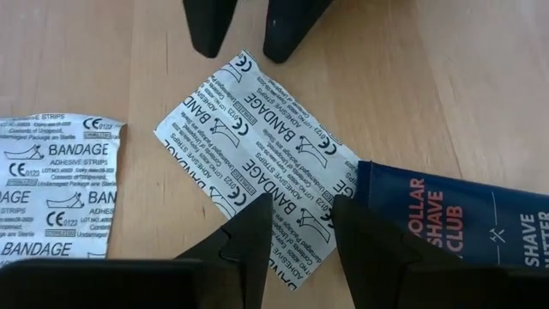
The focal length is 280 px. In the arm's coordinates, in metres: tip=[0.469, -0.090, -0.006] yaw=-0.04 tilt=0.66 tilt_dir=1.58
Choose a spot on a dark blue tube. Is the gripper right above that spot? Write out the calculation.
Dark blue tube: at (454, 224)
Spot straight below the gripper: (302, 205)
Gap right in the image: about 0.048 m
Gap up in the image: about -0.009 m
Image right, in the arm's axes = (cos(yaw), sin(yaw)) = (cos(-0.04), sin(-0.04)) = (0.999, -0.040)
Image up, in the arm's axes = (-sin(yaw), cos(yaw)) = (0.040, 0.999)
Move = gap right * image right + gap up * image up = 0.048 * (0.999, -0.040) + (-0.009) * (0.040, 0.999) = (0.048, -0.011) m
Goal = tip + move = (0.469, -0.090) + (0.048, -0.011) = (0.517, -0.101) m
Length of the move = sqrt(0.048^2 + (-0.011)^2) = 0.049 m
Lined up (within 0.02 m)? 0.049 >= 0.02, so no
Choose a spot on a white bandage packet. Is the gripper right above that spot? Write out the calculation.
White bandage packet: at (256, 159)
Spot straight below the gripper: (302, 205)
Gap right in the image: about -0.018 m
Gap up in the image: about 0.018 m
Image right, in the arm's axes = (cos(yaw), sin(yaw)) = (cos(-0.04), sin(-0.04)) = (0.999, -0.040)
Image up, in the arm's axes = (-sin(yaw), cos(yaw)) = (0.040, 0.999)
Move = gap right * image right + gap up * image up = -0.018 * (0.999, -0.040) + 0.018 * (0.040, 0.999) = (-0.017, 0.019) m
Goal = tip + move = (0.469, -0.090) + (-0.017, 0.019) = (0.452, -0.071) m
Length of the move = sqrt((-0.017)^2 + 0.019^2) = 0.025 m
Lined up (within 0.02 m)? 0.025 >= 0.02, so no
